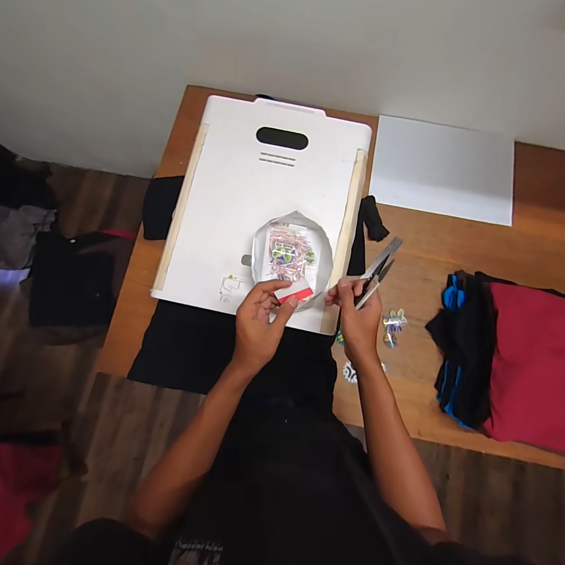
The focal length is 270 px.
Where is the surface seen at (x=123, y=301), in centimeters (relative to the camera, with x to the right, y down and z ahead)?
(-42.7, 5.1, 73.1)

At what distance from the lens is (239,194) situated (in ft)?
2.026

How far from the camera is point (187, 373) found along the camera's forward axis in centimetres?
64.7

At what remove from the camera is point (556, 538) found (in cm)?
135.2

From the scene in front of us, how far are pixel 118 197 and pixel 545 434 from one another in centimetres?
215.5

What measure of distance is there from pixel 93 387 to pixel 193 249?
4.218 feet

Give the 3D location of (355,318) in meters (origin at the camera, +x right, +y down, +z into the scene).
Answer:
(0.115, 0.056, 0.428)

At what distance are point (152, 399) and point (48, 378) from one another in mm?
629

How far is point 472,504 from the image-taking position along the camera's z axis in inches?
53.97

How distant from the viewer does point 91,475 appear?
4.480 feet

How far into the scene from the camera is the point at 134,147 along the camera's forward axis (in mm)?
1670

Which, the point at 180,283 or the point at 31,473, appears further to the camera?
the point at 31,473

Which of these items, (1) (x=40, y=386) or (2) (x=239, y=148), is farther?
(1) (x=40, y=386)

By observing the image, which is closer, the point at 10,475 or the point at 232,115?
the point at 232,115

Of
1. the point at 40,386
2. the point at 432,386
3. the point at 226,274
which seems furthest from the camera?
the point at 40,386

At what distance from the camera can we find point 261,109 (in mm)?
647

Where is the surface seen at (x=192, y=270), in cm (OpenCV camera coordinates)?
(-19.6, -2.5, 59.0)

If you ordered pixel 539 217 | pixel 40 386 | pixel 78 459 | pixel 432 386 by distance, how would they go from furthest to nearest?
1. pixel 40 386
2. pixel 78 459
3. pixel 539 217
4. pixel 432 386

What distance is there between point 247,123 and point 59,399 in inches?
73.58

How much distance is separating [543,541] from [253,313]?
2047 millimetres

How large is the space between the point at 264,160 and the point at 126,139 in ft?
4.834

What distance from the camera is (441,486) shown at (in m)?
1.371

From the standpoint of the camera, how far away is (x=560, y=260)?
759mm
